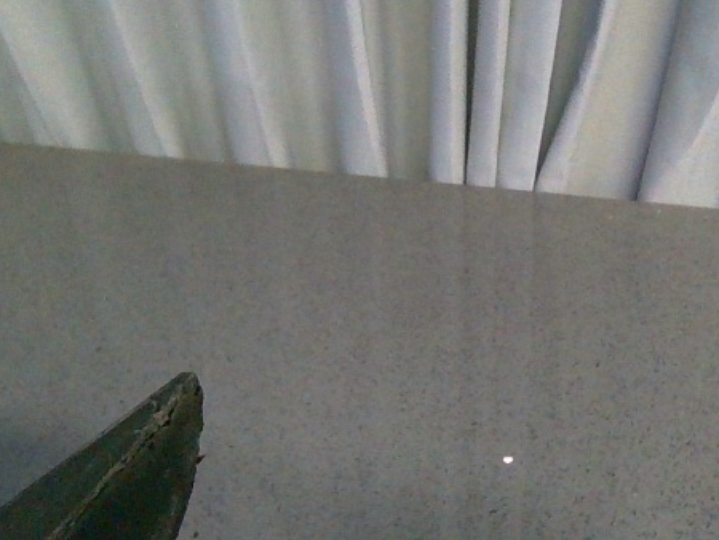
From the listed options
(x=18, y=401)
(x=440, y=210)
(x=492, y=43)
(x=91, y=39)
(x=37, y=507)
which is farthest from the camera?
(x=91, y=39)

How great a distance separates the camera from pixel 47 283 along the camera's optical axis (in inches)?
22.49

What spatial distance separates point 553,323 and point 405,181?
286 mm

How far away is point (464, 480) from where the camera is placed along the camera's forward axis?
361 millimetres

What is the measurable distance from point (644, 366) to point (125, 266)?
0.442 metres

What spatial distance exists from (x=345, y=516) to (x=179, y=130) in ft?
1.904

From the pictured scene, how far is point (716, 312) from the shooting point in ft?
1.533

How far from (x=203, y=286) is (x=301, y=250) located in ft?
0.309

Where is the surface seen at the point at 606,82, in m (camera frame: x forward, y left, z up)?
(0.559, -0.226, 0.172)

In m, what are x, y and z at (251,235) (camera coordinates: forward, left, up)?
(0.620, 0.102, 0.033)

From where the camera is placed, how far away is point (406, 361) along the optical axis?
45.0 cm

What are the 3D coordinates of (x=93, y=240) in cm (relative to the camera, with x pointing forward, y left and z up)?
(63.2, 25.4, 2.9)

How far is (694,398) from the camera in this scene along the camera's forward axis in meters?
0.397

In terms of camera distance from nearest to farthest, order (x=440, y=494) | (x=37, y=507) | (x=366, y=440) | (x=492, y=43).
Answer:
(x=37, y=507) < (x=440, y=494) < (x=366, y=440) < (x=492, y=43)

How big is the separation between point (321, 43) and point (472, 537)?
50.2cm

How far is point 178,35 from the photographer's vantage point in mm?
723

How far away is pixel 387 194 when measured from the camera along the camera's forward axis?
68.1 cm

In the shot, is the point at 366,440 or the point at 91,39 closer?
the point at 366,440

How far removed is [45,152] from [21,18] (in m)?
0.164

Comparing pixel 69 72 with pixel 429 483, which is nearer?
pixel 429 483

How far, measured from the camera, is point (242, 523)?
13.80 inches

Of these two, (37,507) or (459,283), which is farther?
(459,283)

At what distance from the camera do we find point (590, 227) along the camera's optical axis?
0.588m
